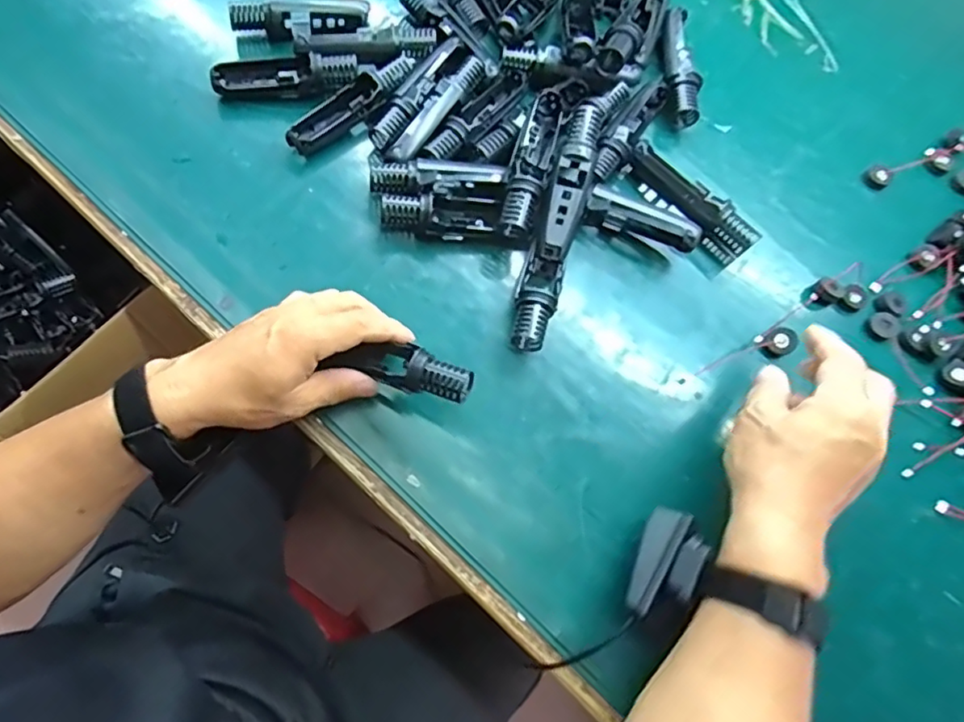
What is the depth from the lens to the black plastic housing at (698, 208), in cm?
47.4
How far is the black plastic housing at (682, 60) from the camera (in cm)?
51.9
